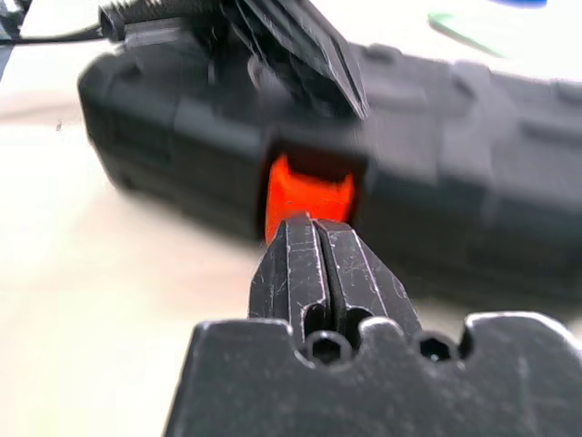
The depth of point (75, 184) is 19.0 cm.
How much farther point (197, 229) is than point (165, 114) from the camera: 3.5 cm.
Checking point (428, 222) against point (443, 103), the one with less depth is point (428, 222).
